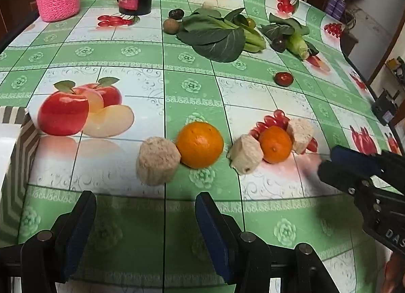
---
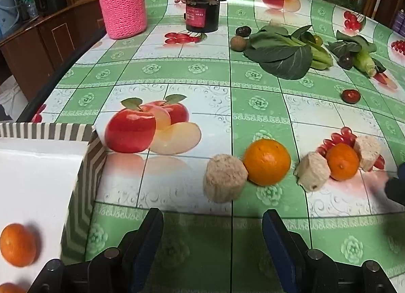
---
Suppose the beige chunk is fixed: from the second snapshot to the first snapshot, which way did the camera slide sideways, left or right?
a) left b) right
b
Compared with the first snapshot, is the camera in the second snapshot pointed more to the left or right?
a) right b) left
b
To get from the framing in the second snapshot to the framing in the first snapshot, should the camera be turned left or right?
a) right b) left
a
